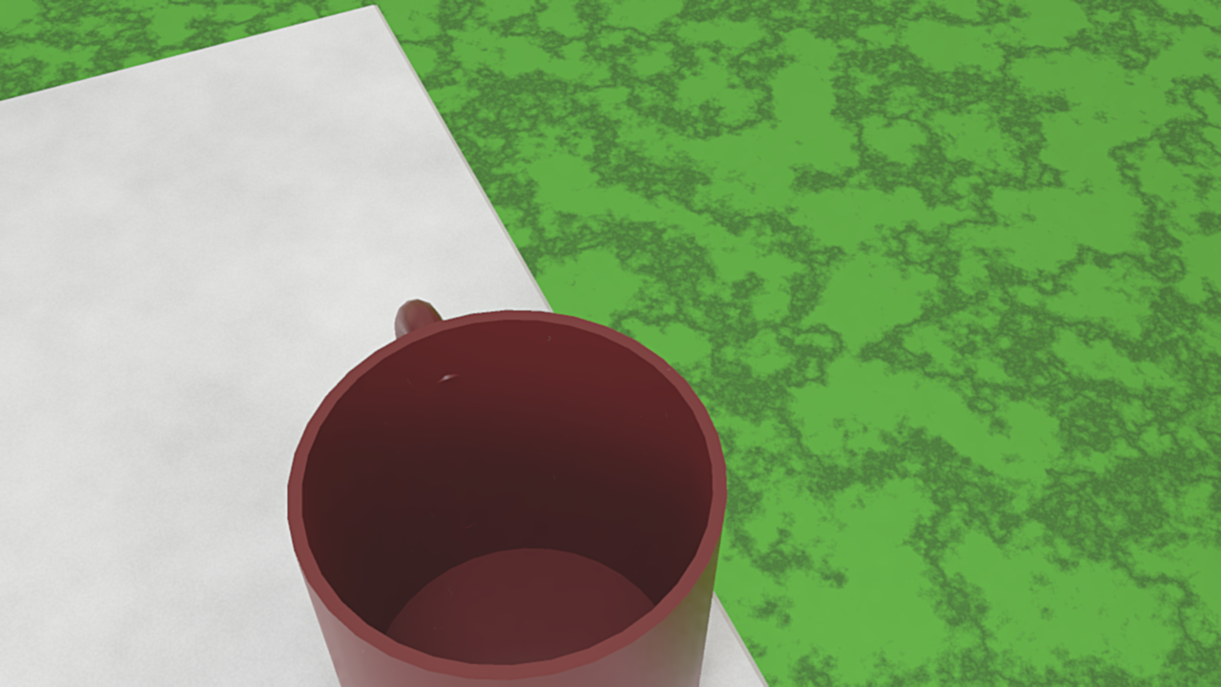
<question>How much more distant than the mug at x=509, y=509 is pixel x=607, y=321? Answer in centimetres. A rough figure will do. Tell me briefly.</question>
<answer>Around 101 cm deeper.</answer>
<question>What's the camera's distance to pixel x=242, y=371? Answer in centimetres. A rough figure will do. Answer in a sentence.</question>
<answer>The camera is 42 cm from pixel x=242, y=371.</answer>
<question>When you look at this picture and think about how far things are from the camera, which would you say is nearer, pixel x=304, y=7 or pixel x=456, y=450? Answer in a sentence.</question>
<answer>Pixel x=456, y=450 sits closer.</answer>
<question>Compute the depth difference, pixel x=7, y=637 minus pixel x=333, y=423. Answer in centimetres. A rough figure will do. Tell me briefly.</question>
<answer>8 cm more distance.</answer>
